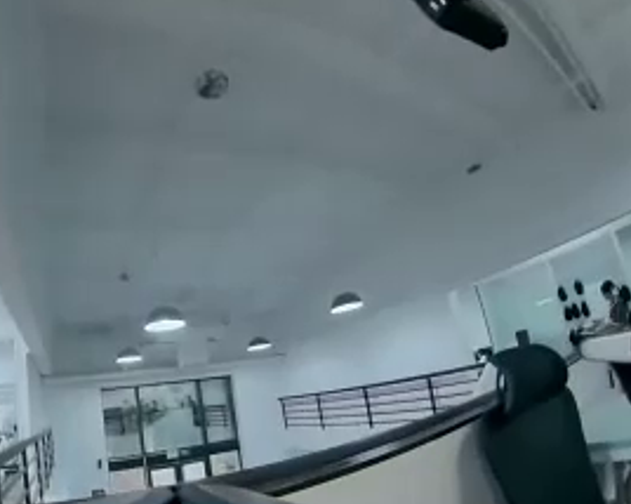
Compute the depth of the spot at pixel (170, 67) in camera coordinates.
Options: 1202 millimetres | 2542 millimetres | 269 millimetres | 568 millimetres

2542 millimetres

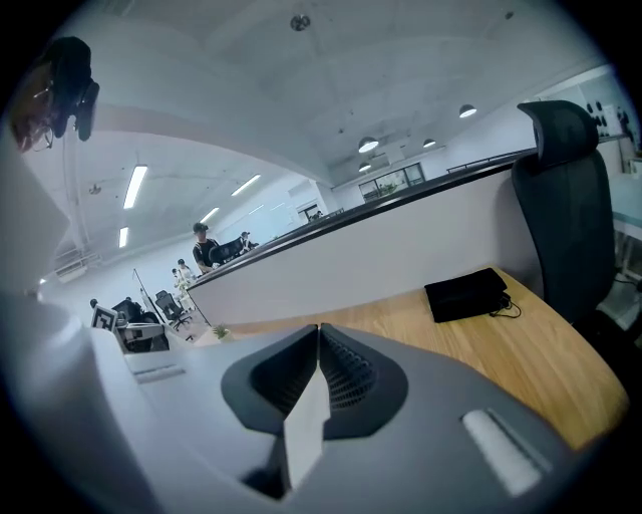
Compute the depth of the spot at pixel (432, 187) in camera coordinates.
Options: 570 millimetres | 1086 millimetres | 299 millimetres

299 millimetres

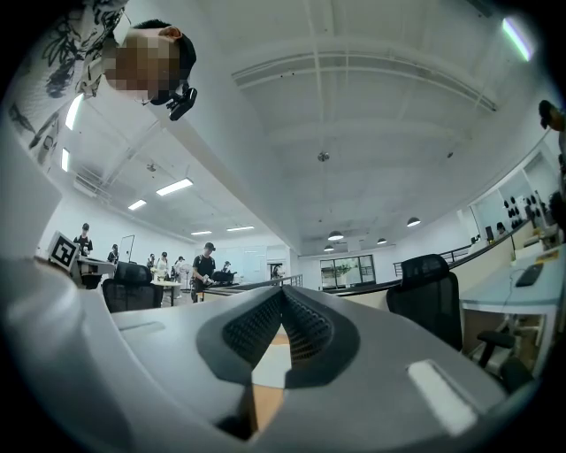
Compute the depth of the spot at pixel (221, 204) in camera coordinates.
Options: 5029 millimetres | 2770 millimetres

5029 millimetres

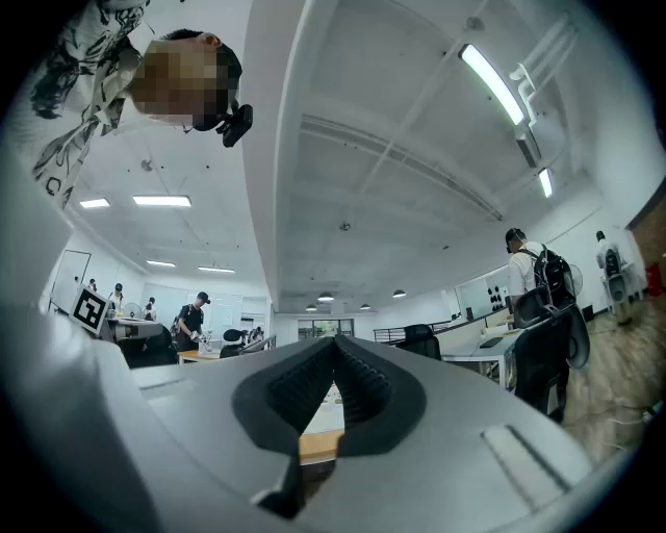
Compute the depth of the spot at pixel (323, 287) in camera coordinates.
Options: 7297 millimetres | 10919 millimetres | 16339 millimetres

7297 millimetres

